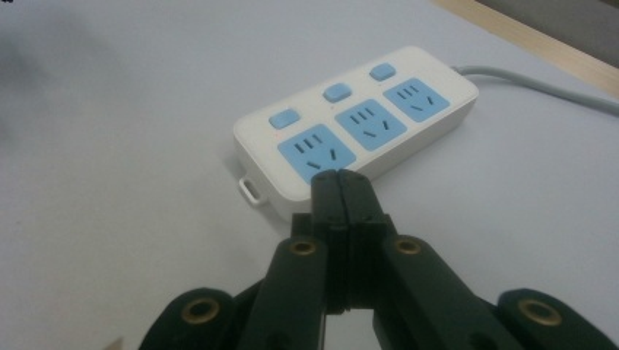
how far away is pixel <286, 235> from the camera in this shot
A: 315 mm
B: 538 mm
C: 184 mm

C: 184 mm

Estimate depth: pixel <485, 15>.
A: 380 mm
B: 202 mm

A: 380 mm

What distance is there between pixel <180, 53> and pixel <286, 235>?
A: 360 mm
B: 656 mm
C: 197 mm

C: 197 mm

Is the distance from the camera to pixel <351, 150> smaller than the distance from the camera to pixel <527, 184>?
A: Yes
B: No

A: Yes

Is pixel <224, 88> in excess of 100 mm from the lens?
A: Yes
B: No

A: Yes

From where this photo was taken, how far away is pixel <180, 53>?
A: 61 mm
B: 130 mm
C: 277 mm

C: 277 mm

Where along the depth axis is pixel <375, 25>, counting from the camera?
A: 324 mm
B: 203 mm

A: 324 mm

